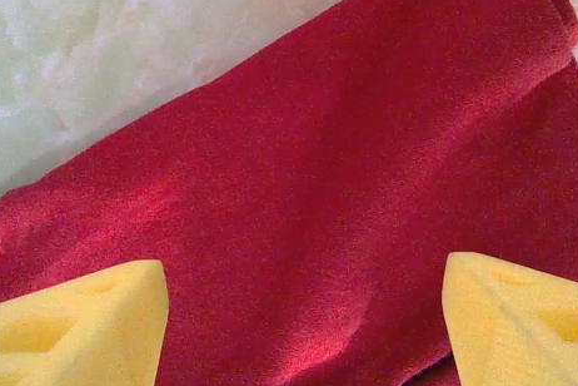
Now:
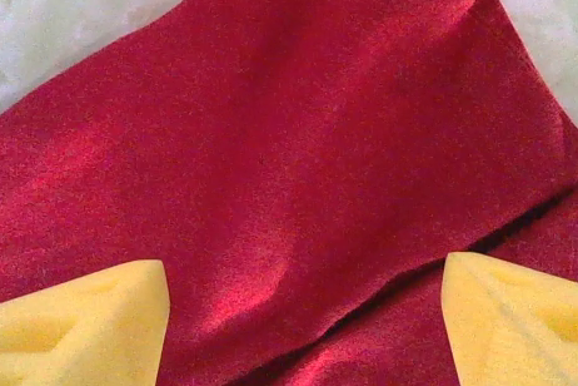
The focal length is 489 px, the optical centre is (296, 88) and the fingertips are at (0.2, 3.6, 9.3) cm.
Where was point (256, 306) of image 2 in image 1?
[328, 360]
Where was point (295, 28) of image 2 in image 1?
[372, 86]
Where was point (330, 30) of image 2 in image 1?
[409, 89]
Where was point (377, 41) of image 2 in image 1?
[458, 101]
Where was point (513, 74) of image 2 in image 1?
out of view
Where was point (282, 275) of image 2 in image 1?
[356, 330]
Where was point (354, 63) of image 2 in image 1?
[435, 122]
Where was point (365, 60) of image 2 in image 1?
[446, 120]
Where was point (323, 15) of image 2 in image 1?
[401, 74]
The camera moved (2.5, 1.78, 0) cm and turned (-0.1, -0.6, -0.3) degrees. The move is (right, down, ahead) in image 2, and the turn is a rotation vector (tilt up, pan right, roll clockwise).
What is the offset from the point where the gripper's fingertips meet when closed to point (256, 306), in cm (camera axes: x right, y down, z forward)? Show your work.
In image 1: (328, 360)
Lens distortion: small
With the camera's turn undone = (328, 360) rotated by (0.1, 0.6, 0.3) degrees = (332, 359)
Disparity in x = 332 - 256 = 76 px
Pixels from centre = 332 - 296 = 36 px
Depth = (focal length * move right - pixels from centre * move ahead) / disparity = (489 * 2.5 - 36 * 0) / 76 = (1222.5 - 0) / 76 = 1222.5 / 76 = 16.1 cm
Right of the camera = (x - centre x) * depth / focal length = (256 - 296) * 16.1 / 489 = -1.3 cm
Down from the camera = (y - centre y) * depth / focal length = (306 - 88) * 16.1 / 489 = 7.2 cm
From the fingertips = (right, down, depth) - fingertips = (-1.3, 7.2, 16.1) - (0.2, 3.6, 9.3) = (-1.5, 3.6, 6.8) cm
Between the fingers? no
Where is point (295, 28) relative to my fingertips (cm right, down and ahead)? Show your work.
In image 1: (372, 86)
Lens distortion: small
With the camera's turn undone = (372, 86) rotated by (0.1, 0.6, 0.3) degrees = (377, 86)
Disparity in x = 377 - 295 = 82 px
Pixels from centre = 377 - 296 = 81 px
Depth = (focal length * move right - pixels from centre * move ahead) / disparity = (489 * 2.5 - 81 * 0) / 82 = (1222.5 - 0) / 82 = 1222.5 / 82 = 14.9 cm
Right of the camera = (x - centre x) * depth / focal length = (295 - 296) * 14.9 / 489 = 0.0 cm
Down from the camera = (y - centre y) * depth / focal length = (28 - 88) * 14.9 / 489 = -1.8 cm
From the fingertips = (right, down, depth) - fingertips = (0.0, -1.8, 14.9) - (0.2, 3.6, 9.3) = (-0.2, -5.4, 5.6) cm
Between the fingers? no
